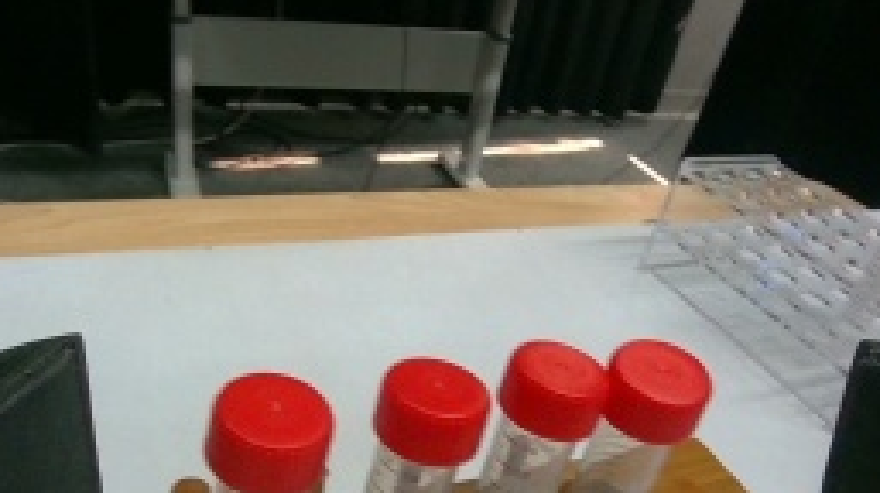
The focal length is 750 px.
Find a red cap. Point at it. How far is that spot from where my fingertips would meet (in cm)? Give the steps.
Where the fingertips would meet: at (453, 386), depth ≈ 11.4 cm
Red cap: at (272, 422), depth ≈ 12.3 cm
Ahead = object depth − fingertip depth = 12.3 − 11.4 = 0.9 cm
Right of the fingertips ≈ -2.9 cm
Down from the fingertips ≈ 0.7 cm
Straight-line distance = √(ahead² + right² + down²) = √(0.9² + (-2.9)² + 0.7²) = 3.1 cm
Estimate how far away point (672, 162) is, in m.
2.362
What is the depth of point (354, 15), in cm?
204.6
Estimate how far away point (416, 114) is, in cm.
234.9
